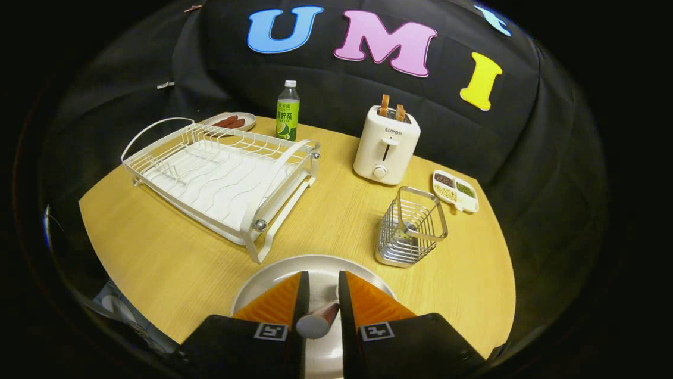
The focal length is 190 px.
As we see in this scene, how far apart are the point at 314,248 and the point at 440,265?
0.224m

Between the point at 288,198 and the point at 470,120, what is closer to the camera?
the point at 288,198

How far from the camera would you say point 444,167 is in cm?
64.2

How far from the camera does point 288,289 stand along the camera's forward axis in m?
0.108

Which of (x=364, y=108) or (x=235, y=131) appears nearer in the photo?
(x=235, y=131)

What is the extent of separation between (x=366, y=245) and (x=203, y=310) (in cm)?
26.7

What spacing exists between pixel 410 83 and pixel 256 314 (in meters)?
0.798

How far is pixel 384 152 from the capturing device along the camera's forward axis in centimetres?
40.4

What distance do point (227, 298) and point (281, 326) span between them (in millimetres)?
185

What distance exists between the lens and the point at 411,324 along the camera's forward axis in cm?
6.0

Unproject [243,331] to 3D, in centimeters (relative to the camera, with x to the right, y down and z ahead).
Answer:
(-3.7, 6.6, 5.1)

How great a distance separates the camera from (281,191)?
0.263 m

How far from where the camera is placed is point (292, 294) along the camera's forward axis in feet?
0.332

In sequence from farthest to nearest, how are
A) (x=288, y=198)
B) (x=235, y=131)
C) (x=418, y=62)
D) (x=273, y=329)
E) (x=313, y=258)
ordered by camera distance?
(x=418, y=62), (x=235, y=131), (x=288, y=198), (x=313, y=258), (x=273, y=329)

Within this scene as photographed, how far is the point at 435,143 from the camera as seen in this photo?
729mm

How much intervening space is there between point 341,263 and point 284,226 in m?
0.120

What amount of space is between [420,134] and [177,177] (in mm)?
829

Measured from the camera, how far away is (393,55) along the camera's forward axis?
1.682 feet

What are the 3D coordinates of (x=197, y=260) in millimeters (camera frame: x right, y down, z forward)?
(-199, 116, 209)

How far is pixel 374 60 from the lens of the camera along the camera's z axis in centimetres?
54.1

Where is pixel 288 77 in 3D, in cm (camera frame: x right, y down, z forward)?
(-18.0, -49.9, 62.3)

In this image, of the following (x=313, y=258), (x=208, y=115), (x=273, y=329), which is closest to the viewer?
(x=273, y=329)

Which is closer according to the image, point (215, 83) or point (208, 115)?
point (215, 83)
